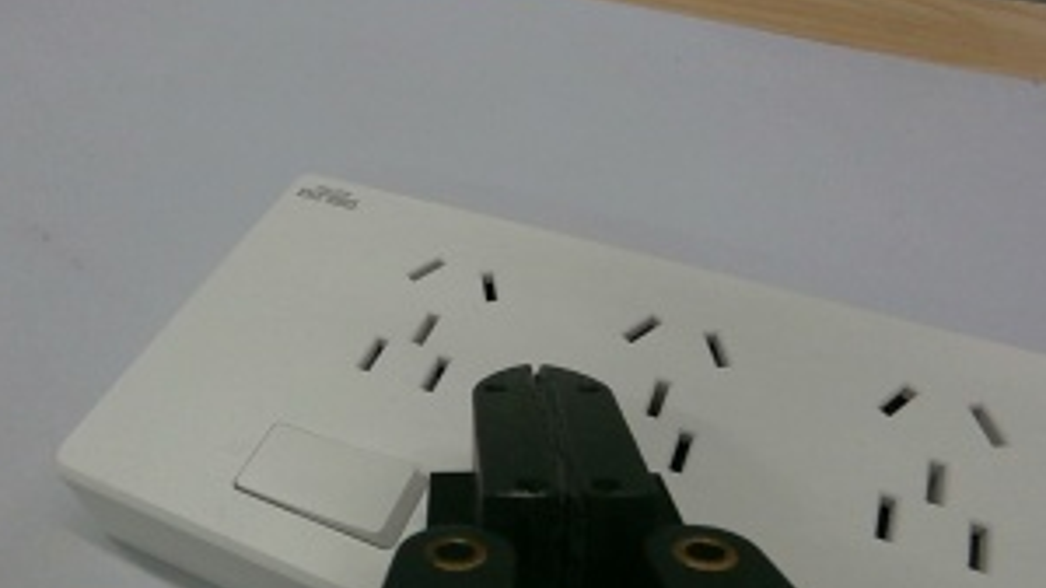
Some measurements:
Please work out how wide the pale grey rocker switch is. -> 0.012 meters wide.
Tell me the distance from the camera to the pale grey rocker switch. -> 0.120 meters, roughly.
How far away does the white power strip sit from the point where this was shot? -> Roughly 0.127 meters.
